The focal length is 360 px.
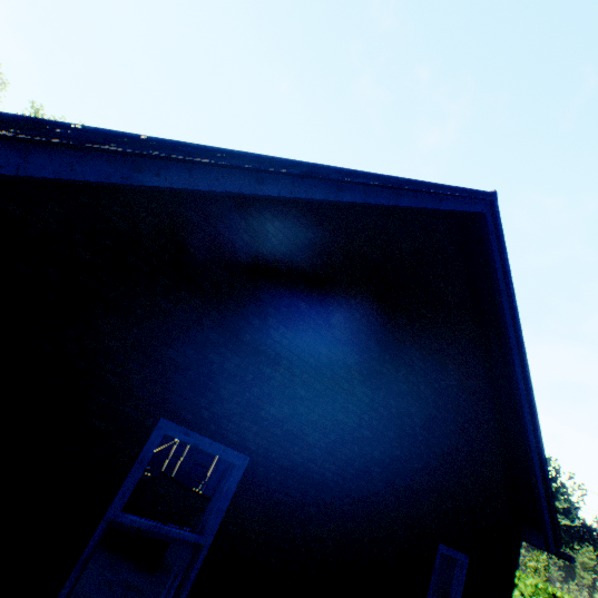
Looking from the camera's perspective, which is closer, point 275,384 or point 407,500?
point 275,384

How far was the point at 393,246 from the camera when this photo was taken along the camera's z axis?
205 inches

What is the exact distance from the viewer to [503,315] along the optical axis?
249 inches

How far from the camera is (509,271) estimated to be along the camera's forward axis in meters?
6.27

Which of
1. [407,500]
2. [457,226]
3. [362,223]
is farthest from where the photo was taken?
[457,226]

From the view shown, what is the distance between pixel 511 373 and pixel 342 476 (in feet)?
13.1

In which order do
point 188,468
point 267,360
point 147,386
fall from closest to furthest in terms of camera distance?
1. point 147,386
2. point 267,360
3. point 188,468

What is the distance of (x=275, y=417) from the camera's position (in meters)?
3.85

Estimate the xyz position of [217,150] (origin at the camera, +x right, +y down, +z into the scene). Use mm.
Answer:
(-655, -1195, 2786)

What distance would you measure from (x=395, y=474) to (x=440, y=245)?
11.8ft

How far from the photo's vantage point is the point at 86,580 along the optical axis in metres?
5.39

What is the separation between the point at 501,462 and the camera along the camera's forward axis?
716cm

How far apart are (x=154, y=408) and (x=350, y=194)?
2865 mm

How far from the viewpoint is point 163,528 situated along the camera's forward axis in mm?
3101

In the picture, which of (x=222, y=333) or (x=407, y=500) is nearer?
(x=222, y=333)

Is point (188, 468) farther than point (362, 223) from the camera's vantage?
Yes

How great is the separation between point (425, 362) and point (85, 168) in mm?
5107

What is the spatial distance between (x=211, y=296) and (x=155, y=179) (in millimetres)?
1211

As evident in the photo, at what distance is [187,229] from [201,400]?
157 cm

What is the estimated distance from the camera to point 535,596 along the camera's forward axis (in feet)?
104

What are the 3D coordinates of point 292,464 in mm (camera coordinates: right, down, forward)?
(-75, 1783, 3975)

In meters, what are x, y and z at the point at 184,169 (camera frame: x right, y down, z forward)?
(-0.89, -1.01, 2.70)

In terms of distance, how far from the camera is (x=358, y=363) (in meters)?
4.67
